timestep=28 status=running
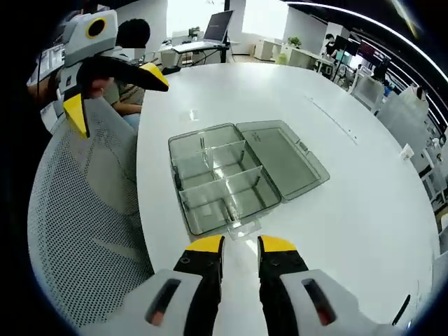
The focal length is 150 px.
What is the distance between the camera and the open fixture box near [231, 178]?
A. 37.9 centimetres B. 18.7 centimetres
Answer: B. 18.7 centimetres
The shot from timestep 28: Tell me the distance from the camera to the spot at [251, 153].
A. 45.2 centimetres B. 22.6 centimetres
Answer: B. 22.6 centimetres
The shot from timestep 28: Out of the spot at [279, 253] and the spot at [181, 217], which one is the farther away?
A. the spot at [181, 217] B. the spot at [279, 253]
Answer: A. the spot at [181, 217]
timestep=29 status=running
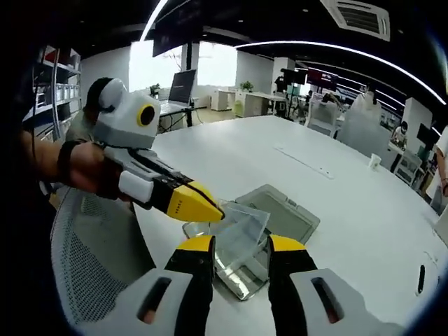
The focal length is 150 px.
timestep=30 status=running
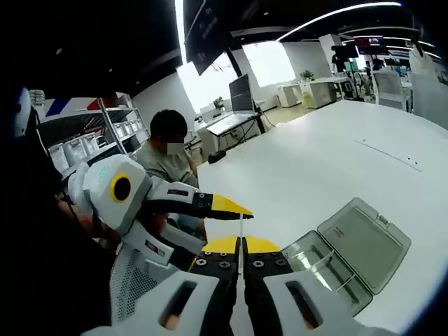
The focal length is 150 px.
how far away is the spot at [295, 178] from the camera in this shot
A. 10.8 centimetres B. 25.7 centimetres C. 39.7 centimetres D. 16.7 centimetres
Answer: C. 39.7 centimetres
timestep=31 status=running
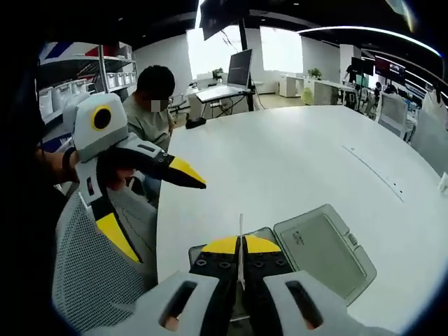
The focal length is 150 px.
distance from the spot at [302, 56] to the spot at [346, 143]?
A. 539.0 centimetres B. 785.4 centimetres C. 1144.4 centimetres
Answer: A. 539.0 centimetres
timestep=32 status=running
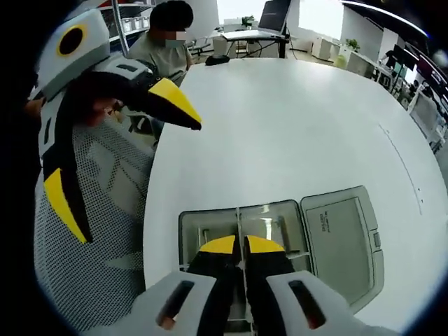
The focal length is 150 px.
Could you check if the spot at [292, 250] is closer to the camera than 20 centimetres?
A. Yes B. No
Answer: A. Yes
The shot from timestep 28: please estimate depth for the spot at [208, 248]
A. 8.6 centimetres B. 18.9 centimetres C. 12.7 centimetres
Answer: A. 8.6 centimetres
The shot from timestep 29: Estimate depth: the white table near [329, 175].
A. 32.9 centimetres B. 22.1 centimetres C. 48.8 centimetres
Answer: C. 48.8 centimetres
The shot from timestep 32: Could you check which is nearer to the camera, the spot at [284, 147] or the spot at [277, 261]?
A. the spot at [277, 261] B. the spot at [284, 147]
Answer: A. the spot at [277, 261]
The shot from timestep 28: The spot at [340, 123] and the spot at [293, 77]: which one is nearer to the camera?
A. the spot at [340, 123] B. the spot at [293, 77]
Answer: A. the spot at [340, 123]
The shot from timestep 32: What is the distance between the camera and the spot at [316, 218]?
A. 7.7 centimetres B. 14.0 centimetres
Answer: B. 14.0 centimetres
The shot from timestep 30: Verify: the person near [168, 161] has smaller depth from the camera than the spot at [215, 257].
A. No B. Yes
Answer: A. No
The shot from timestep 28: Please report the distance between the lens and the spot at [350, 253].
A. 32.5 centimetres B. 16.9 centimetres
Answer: B. 16.9 centimetres
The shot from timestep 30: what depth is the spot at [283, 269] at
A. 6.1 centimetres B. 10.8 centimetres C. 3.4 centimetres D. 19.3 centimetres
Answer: A. 6.1 centimetres
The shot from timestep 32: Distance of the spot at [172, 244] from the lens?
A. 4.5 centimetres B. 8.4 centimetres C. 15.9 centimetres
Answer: C. 15.9 centimetres
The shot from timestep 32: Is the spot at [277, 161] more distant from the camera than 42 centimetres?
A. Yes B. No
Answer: B. No
